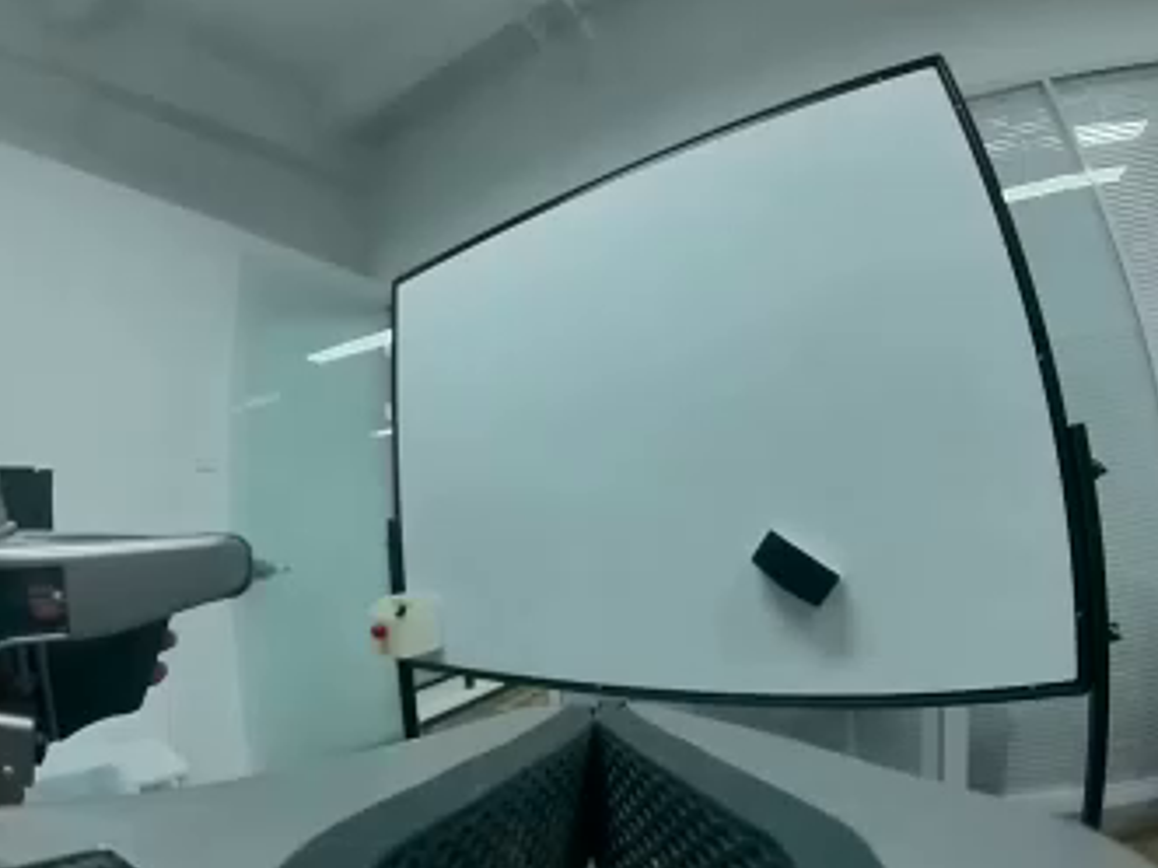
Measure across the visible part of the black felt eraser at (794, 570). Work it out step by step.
True size ≈ 11.3 cm
Edges: (758, 546), (831, 594)
Size in pixels = √((831 − 758)² + (594 − 546)²) = 87 px
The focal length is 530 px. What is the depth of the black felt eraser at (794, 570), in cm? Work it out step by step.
Depth = focal length × true size / size in pixels = 530 × 11.3 / 87 = 68.8 cm
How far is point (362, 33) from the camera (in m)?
2.13
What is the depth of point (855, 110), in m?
0.69
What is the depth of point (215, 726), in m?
1.57
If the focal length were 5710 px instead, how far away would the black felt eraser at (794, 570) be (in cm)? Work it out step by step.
Depth = focal length × true size / size in pixels = 5710 × 11.3 / 87 = 741.6 cm
